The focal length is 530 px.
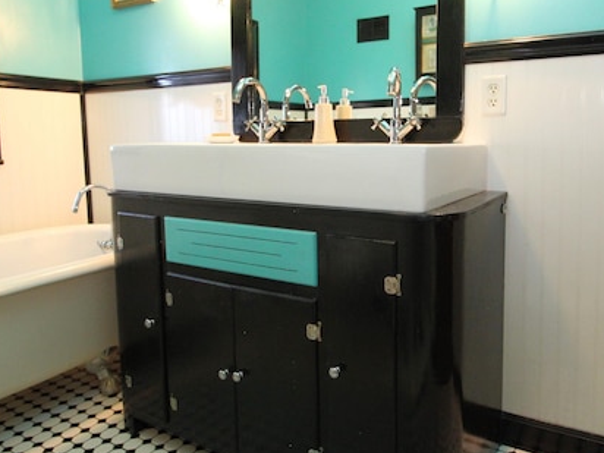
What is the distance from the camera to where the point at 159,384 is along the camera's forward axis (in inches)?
65.1

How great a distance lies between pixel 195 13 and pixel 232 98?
418 mm

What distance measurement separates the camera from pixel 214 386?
151 cm

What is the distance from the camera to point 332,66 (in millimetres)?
1708

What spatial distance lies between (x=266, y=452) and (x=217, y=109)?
125 centimetres

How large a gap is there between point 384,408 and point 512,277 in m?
0.62

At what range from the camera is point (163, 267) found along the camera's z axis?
159 cm

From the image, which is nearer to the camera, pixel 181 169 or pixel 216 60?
pixel 181 169

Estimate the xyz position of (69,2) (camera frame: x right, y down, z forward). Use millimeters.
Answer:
(-1049, -1019, 2440)

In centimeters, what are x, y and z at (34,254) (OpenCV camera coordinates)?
(-112, 11, 233)

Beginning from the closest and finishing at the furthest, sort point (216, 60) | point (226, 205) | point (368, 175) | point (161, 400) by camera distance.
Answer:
point (368, 175), point (226, 205), point (161, 400), point (216, 60)

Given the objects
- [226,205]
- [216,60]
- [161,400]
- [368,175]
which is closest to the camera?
[368,175]

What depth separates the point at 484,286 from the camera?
1.37 m

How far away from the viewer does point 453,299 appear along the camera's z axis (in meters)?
1.18

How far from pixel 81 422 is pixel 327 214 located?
1239 millimetres

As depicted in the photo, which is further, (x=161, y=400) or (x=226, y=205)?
(x=161, y=400)

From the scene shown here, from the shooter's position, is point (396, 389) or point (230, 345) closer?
point (396, 389)

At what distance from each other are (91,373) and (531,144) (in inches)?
74.1

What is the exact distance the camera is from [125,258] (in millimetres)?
1682

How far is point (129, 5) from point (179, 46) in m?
0.33

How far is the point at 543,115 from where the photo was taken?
145 centimetres

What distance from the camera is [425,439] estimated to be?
3.92ft

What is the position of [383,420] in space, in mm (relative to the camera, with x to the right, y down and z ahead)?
(189, 445, 1232)
